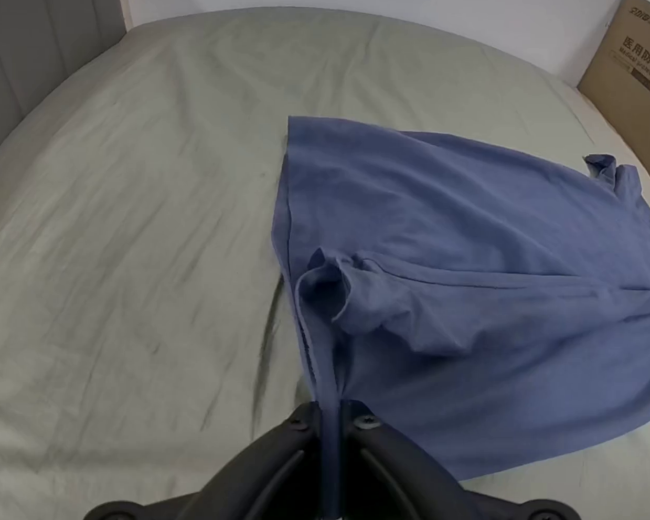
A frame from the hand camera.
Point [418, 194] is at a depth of 22 centimeters.
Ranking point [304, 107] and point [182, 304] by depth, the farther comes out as point [304, 107].
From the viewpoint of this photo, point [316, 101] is 31 centimeters away.
